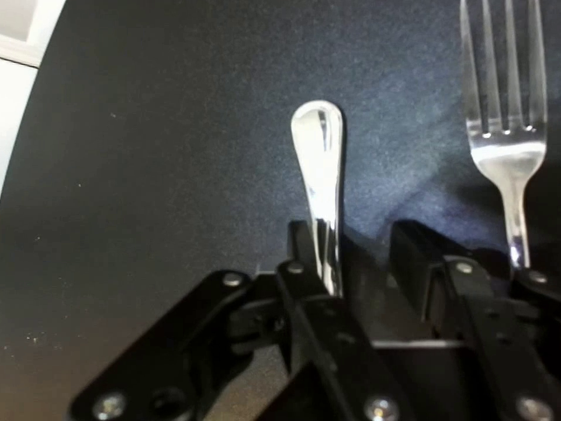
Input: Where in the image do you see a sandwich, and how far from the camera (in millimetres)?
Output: I don't see a sandwich.
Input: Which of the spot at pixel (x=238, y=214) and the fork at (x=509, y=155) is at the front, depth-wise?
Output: the fork at (x=509, y=155)
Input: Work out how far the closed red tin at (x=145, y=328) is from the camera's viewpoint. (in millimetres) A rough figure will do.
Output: I can't spot any closed red tin.
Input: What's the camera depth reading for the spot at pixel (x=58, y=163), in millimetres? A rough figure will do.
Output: roughly 261 millimeters
